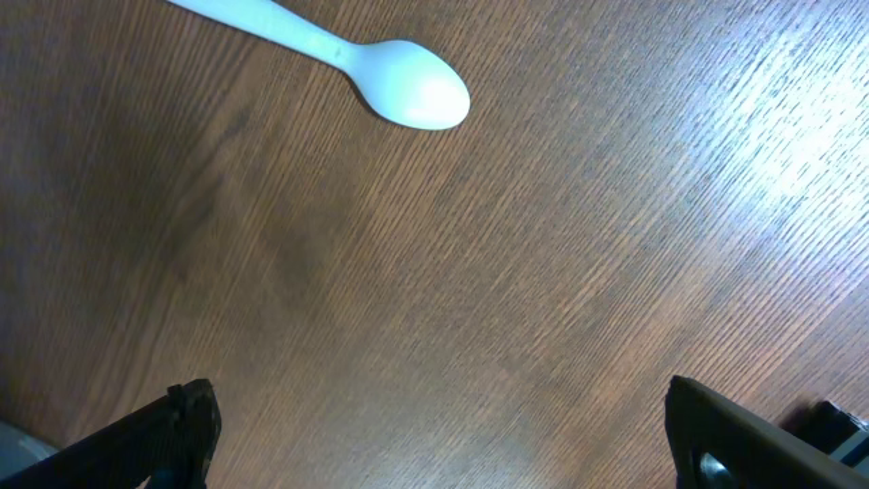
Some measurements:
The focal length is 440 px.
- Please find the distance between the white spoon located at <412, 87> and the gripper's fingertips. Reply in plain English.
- From the fingertips, the distance to the white spoon located at <412, 87> comes to 5.5 inches.
